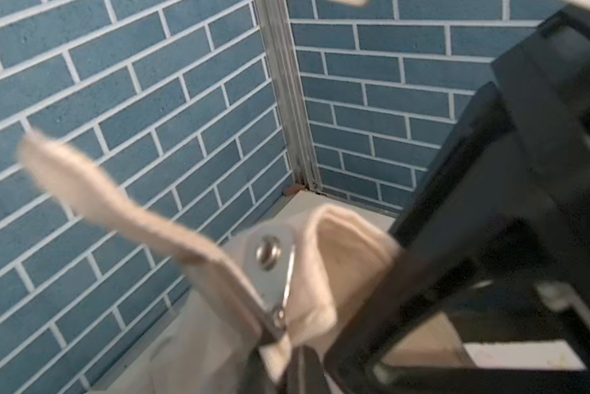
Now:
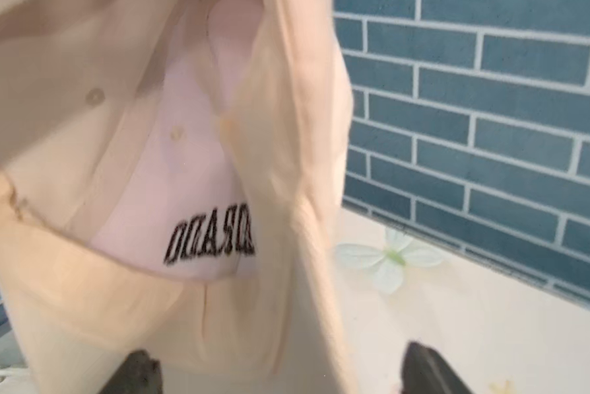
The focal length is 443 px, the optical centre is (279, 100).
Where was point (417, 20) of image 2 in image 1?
[446, 56]
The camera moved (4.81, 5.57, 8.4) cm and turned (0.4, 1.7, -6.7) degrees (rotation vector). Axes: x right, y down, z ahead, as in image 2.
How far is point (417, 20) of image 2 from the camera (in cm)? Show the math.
In image 1: (446, 56)
Lens distortion: small
With the camera's turn undone = (446, 56) rotated by (-0.4, -1.7, 6.7) degrees = (435, 78)
Disparity in y = 78 - 20 = 58 px
Pixels from centre = 78 - 100 = -22 px
Depth = (focal length × move down - pixels from centre × move ahead) / disparity = (443 × 5.57 - (-22) × 8.4) / 58 = (2467.51 - (-184.8)) / 58 = 2652.31 / 58 = 45.7 cm
